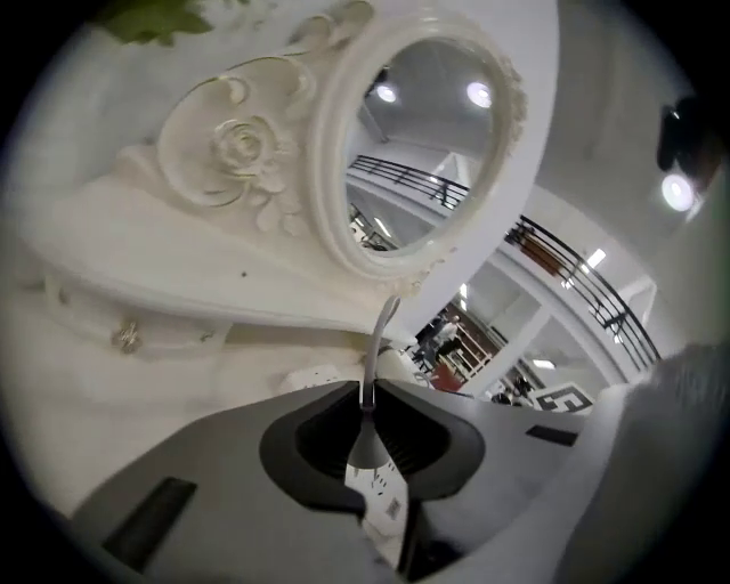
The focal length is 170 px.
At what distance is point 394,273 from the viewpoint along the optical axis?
42.5cm

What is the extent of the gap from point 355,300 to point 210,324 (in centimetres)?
31.5

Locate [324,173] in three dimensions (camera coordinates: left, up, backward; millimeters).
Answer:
(51, 147, -185)

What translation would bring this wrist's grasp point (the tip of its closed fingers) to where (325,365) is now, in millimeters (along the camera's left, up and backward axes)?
(66, -52, -123)

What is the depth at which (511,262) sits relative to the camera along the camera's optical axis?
2.517 meters

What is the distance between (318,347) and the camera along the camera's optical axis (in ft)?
0.998

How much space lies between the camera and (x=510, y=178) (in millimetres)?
485

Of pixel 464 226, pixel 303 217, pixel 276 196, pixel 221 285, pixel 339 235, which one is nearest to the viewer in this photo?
pixel 221 285

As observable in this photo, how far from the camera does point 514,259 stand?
244.6 centimetres

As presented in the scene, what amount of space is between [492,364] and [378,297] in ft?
8.536

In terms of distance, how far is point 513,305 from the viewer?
3.110 metres

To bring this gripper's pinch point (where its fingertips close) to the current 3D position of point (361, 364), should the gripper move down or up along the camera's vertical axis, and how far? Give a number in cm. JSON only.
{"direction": "down", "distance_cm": 10.8}

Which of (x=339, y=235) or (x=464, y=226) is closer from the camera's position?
(x=339, y=235)

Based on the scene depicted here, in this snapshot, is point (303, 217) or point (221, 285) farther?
point (303, 217)

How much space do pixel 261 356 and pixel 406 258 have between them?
394mm

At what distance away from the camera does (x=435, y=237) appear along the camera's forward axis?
19.35 inches

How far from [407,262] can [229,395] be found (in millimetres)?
441

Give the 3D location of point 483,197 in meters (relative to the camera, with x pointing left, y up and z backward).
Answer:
(-0.377, 0.306, -0.450)

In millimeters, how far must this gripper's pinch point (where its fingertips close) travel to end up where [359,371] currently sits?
262

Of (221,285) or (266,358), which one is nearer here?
(221,285)

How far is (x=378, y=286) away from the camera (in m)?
0.441

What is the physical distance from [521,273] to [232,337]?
3648mm

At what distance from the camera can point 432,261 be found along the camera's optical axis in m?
0.511

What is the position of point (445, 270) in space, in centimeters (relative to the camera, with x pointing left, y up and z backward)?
(-32.0, 8.7, -65.4)

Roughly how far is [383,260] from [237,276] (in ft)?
1.004

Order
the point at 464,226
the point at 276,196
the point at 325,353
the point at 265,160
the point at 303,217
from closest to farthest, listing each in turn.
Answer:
the point at 265,160 → the point at 276,196 → the point at 303,217 → the point at 325,353 → the point at 464,226

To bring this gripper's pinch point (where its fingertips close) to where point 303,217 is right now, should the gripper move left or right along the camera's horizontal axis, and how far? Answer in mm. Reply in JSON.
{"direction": "left", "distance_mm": 93}
